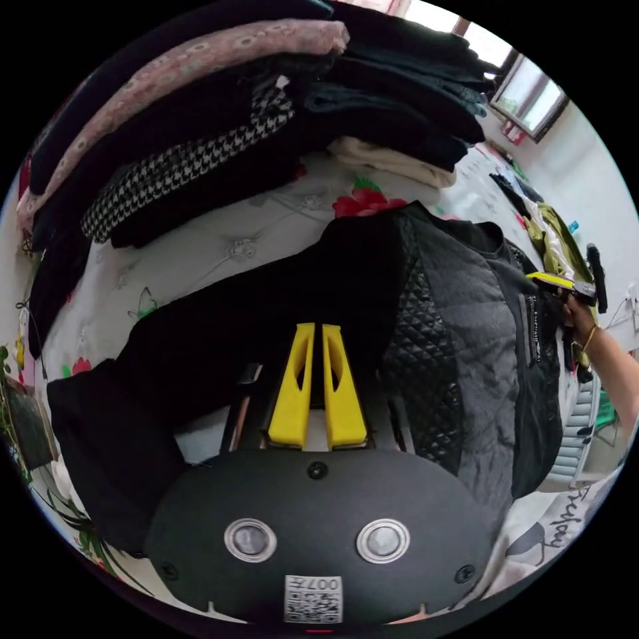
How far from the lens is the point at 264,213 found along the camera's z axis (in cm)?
24.1

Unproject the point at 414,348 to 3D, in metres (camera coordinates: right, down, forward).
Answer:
(0.104, 0.026, 0.195)

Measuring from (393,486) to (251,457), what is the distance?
44 mm

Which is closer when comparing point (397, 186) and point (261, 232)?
point (261, 232)

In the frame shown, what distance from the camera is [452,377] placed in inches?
7.51

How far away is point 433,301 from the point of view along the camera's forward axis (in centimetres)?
21.6

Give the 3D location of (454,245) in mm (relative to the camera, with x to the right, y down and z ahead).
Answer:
(217, -129, 244)

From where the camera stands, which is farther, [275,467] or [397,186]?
[397,186]

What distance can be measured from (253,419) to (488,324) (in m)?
0.32

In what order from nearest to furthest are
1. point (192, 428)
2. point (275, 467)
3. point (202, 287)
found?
point (275, 467) → point (192, 428) → point (202, 287)

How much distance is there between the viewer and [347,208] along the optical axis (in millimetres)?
259

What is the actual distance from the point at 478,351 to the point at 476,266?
0.15 metres

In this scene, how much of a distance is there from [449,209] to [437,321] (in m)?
0.29

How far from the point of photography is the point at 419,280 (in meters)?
0.22

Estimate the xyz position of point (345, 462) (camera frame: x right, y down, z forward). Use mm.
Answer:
(7, 42, 48)

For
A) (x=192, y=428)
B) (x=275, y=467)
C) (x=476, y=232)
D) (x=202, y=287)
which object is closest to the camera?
(x=275, y=467)

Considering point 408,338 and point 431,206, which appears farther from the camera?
point 431,206

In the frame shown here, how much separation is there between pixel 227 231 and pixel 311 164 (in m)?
0.22

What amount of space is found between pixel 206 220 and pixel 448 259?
37.6 centimetres

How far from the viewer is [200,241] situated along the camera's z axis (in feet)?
0.72

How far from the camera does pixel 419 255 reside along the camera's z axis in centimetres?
23.2

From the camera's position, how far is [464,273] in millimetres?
234

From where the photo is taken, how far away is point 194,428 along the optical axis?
16.3 cm
